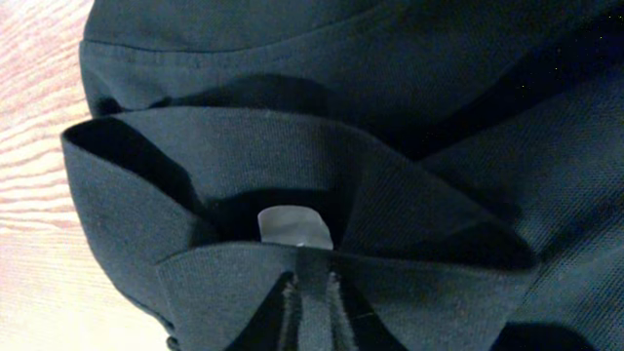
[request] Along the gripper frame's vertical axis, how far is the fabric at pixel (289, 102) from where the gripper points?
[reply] up 4.3 centimeters
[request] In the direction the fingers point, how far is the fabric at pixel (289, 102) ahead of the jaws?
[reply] 5.2 centimeters
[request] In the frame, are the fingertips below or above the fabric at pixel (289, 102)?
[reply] below
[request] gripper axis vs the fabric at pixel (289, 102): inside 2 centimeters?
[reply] no
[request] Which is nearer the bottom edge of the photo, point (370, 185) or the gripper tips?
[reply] the gripper tips
